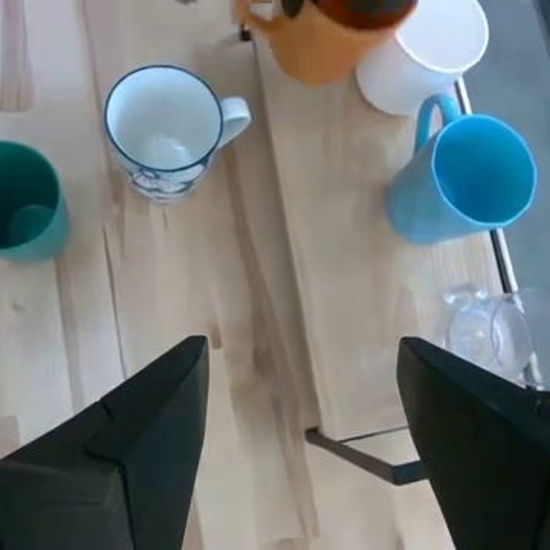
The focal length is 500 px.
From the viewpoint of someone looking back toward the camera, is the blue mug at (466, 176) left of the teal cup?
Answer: yes
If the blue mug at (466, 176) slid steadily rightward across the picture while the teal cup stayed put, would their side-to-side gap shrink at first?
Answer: no
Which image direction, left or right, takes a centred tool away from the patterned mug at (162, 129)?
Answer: right
